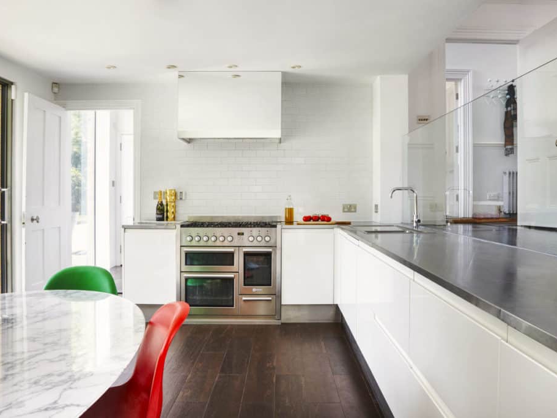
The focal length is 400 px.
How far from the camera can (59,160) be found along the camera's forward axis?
436 centimetres

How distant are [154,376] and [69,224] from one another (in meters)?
3.94

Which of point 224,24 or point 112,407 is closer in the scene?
point 112,407

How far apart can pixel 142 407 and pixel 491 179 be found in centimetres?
235

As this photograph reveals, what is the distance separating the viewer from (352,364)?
293 centimetres

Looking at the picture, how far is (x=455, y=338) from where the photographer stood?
1.18 metres

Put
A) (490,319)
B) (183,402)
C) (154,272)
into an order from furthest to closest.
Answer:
(154,272)
(183,402)
(490,319)

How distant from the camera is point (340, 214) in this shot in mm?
4521

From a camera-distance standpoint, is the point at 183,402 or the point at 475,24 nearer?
the point at 183,402

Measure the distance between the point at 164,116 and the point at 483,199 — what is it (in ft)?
11.1

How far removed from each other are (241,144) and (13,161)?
227cm

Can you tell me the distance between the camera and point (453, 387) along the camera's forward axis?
1181 millimetres

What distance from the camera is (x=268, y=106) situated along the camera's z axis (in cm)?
409

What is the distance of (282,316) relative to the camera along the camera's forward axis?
3.96 m

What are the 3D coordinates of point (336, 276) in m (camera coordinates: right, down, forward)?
(0.55, 0.65, 3.83)

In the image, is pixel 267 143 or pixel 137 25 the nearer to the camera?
pixel 137 25

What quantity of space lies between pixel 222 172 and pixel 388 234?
220 cm

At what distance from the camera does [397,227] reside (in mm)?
3705

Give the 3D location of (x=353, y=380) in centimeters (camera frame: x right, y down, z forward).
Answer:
(49, 113, 265)

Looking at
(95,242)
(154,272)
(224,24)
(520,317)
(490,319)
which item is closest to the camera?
(520,317)

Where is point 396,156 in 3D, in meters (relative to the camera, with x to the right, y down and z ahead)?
(1.25, -0.55, 4.29)

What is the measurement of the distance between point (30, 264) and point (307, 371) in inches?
113

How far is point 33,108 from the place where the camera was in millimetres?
3886
